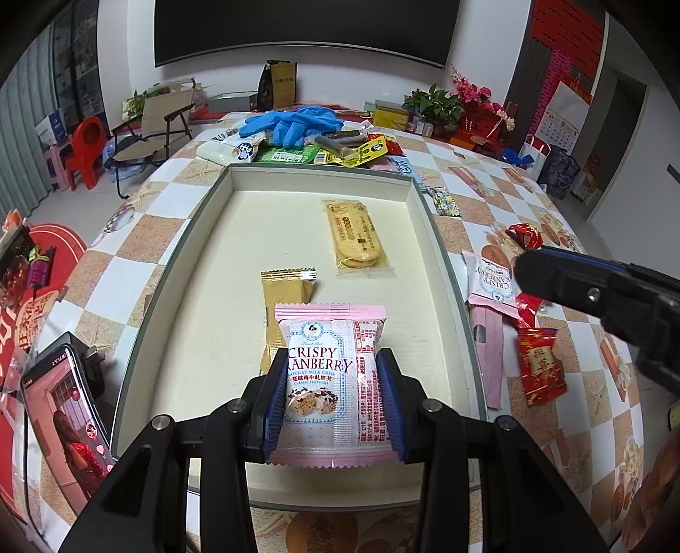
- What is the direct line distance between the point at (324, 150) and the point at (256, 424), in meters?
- 0.360 m
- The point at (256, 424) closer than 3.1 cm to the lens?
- no
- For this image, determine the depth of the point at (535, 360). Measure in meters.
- 0.169 m
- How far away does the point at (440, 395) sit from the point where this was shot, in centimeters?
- 15.4 cm
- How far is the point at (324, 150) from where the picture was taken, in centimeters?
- 33.6 cm
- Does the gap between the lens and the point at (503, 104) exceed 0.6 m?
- yes
